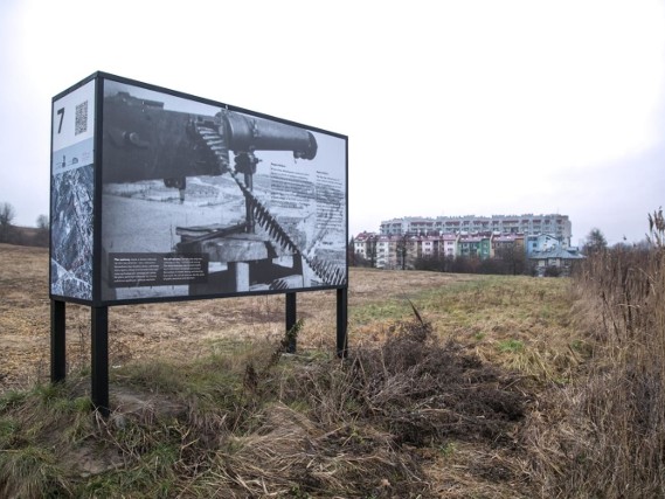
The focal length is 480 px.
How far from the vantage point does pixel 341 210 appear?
21.3 ft

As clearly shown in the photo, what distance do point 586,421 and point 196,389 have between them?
3285mm

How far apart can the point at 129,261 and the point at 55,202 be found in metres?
1.04

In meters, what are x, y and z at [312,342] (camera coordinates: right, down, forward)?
(-0.32, 1.49, 7.65)

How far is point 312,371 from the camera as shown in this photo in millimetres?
5178

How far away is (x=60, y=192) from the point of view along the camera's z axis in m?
4.29

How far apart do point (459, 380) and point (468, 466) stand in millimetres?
1781

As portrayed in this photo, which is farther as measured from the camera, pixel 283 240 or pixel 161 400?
pixel 283 240

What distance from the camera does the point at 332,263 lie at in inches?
251

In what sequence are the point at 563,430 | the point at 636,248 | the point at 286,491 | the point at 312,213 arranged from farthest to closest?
the point at 636,248, the point at 312,213, the point at 563,430, the point at 286,491

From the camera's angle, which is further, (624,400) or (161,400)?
(161,400)

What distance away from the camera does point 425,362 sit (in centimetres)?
562

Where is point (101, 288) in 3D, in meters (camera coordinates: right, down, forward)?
(-1.83, 0.31, 3.79)

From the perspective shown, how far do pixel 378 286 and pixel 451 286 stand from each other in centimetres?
323

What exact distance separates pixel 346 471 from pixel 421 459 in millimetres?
735

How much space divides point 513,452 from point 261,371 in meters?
2.51

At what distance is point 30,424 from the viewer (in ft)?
12.6

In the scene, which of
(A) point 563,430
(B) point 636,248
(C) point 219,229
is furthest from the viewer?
(B) point 636,248

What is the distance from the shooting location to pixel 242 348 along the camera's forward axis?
623 cm

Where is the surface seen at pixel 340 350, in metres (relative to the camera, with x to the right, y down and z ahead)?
(0.11, 1.32, 6.35)

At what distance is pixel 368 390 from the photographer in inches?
188

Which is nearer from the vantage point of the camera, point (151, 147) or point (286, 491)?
point (286, 491)

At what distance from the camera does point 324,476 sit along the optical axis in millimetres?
3263
